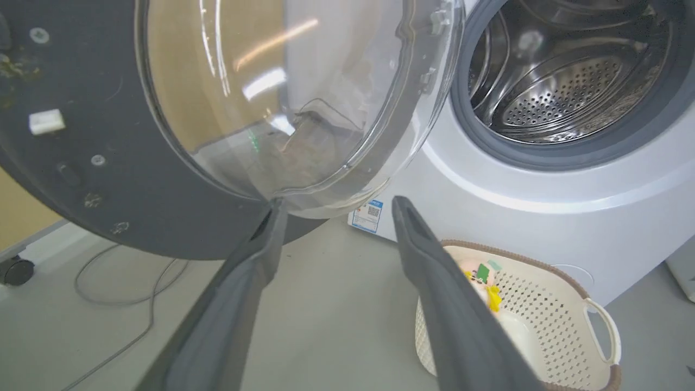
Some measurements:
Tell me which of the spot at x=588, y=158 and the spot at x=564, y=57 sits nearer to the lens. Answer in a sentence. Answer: The nearer one is the spot at x=588, y=158.
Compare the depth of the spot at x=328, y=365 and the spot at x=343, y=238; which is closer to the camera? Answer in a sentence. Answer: The spot at x=328, y=365 is the nearer one.
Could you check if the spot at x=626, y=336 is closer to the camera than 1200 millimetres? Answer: yes
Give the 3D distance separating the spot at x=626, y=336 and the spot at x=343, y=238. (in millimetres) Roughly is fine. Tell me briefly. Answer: Around 695 millimetres.
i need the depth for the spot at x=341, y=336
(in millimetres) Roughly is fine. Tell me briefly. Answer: Maybe 528 millimetres.
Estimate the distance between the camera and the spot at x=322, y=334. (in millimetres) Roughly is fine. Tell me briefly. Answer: Roughly 528 millimetres.
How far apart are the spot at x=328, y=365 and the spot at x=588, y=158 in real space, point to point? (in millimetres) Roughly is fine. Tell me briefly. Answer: About 582 millimetres apart.
